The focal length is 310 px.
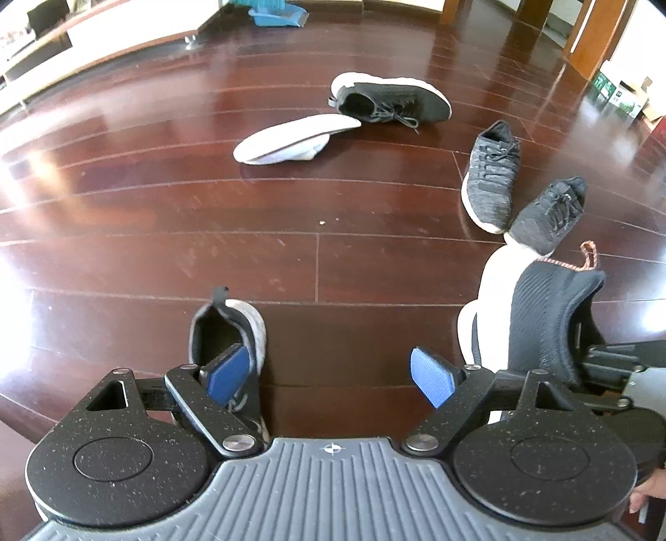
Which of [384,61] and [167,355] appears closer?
[167,355]

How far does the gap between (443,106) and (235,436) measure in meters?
0.732

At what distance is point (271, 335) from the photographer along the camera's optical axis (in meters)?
0.428

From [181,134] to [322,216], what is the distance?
1.371 feet

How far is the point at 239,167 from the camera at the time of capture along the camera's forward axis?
558 mm

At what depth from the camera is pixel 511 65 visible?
933 mm

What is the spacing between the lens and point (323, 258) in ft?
1.585

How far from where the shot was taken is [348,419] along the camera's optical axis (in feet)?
1.260

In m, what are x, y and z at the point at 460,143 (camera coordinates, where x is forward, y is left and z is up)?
(0.631, -0.292, 0.318)

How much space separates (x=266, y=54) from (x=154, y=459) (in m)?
1.074

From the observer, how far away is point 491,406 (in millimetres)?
83

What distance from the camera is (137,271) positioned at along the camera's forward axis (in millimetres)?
455

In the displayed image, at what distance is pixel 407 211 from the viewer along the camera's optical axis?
53.2 centimetres

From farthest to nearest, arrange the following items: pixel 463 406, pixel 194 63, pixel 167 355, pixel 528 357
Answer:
1. pixel 194 63
2. pixel 167 355
3. pixel 528 357
4. pixel 463 406

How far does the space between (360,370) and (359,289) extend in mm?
121

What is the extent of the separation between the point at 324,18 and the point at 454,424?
147.2 cm

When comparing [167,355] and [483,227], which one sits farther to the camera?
[483,227]

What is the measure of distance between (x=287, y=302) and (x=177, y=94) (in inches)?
28.14

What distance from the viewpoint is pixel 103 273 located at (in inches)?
17.67

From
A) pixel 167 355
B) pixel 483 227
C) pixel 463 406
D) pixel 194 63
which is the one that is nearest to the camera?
pixel 463 406

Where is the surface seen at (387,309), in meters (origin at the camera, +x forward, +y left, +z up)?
(0.452, -0.078, -0.043)

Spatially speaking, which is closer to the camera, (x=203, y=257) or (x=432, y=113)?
(x=203, y=257)

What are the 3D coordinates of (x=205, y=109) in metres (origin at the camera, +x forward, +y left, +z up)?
(0.645, 0.324, 0.427)
